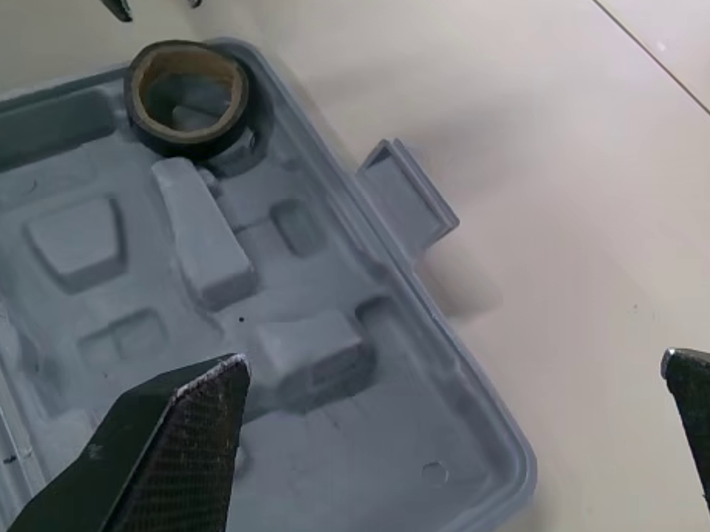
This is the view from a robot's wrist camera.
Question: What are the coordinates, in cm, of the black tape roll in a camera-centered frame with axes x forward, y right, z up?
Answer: (21.8, -8.3, 9.6)

